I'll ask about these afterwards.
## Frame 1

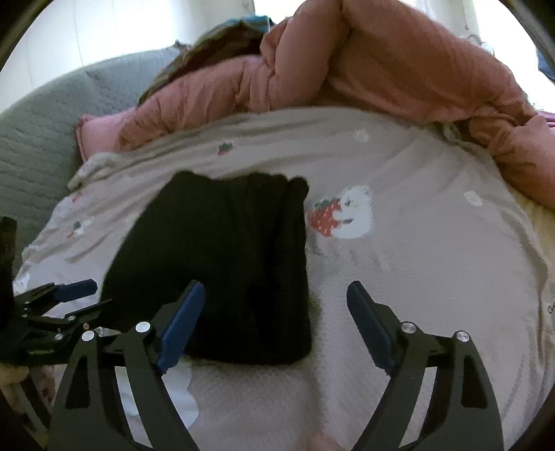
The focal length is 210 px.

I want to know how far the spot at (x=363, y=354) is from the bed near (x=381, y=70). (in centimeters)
50.9 cm
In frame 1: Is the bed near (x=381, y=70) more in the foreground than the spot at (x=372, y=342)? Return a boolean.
False
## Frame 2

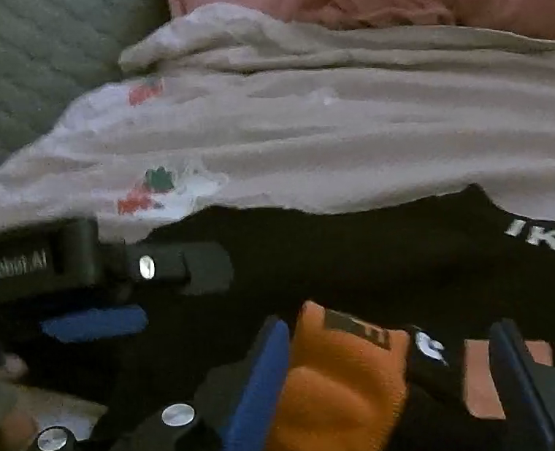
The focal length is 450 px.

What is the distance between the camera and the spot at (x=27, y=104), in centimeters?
60.2 cm
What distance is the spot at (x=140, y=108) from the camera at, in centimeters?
54.3 cm
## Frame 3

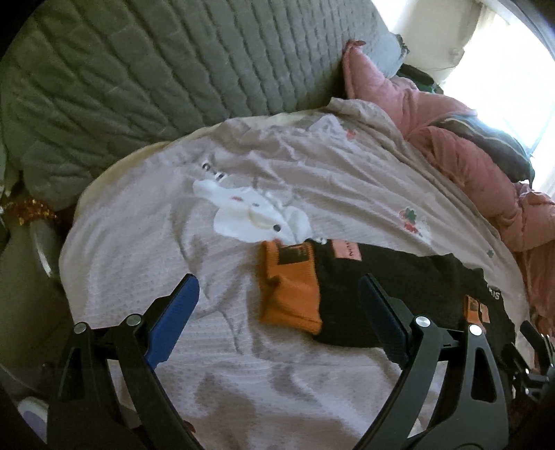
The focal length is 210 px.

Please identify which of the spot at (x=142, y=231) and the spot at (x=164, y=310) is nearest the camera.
The spot at (x=164, y=310)
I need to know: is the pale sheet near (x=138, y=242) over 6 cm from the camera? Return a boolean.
True
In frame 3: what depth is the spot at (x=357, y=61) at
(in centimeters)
51.2 cm
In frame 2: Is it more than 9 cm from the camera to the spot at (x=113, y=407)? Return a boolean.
True
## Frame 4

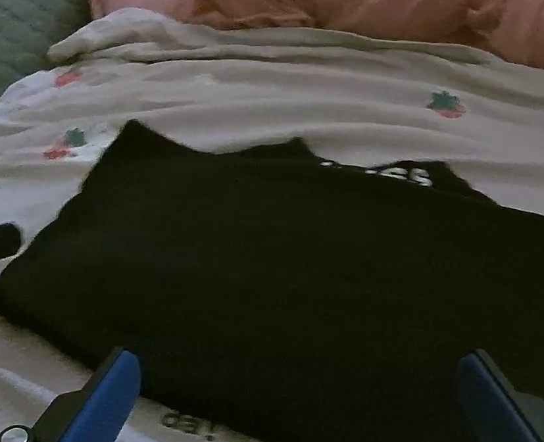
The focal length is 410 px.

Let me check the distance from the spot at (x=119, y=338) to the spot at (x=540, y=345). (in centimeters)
23.8 cm
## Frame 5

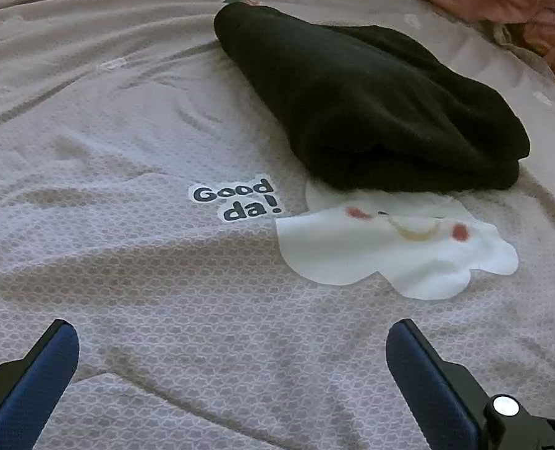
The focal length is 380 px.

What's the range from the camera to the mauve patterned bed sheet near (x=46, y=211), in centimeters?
17.4 cm
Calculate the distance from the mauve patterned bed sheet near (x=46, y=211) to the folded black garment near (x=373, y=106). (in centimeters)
18.6 cm
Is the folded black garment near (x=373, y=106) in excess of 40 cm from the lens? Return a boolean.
False
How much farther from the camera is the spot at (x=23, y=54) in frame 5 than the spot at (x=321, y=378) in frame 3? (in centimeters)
16.7 cm
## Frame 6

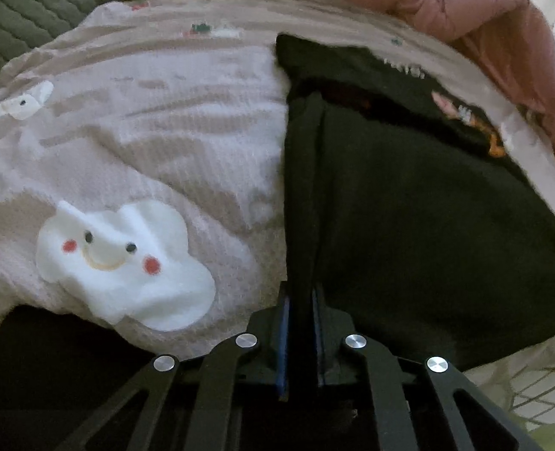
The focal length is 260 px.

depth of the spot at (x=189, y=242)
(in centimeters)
12.6 cm
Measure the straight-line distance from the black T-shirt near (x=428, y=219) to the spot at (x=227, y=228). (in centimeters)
13.8 cm
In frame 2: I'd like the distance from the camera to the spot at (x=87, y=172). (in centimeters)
44.0 cm
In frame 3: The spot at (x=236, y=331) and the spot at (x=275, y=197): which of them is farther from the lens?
The spot at (x=275, y=197)
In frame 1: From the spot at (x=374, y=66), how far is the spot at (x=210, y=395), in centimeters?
59.2 cm
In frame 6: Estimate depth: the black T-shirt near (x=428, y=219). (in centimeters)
16.7 cm
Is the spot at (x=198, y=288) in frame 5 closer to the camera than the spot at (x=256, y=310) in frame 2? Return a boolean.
True
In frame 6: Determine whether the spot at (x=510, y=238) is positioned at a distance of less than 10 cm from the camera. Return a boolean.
False
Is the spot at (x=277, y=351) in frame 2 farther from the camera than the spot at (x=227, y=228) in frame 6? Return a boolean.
False
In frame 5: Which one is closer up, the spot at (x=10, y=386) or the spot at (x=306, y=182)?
The spot at (x=10, y=386)
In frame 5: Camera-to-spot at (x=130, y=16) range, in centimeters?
36.9 cm
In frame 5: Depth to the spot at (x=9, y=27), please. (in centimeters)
34.8 cm
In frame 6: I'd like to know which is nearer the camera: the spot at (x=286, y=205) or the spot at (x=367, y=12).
The spot at (x=286, y=205)
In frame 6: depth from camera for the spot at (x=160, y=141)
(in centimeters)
15.0 cm
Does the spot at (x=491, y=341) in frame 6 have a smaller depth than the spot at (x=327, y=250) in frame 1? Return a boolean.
True
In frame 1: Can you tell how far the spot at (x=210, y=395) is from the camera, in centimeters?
11.9 cm
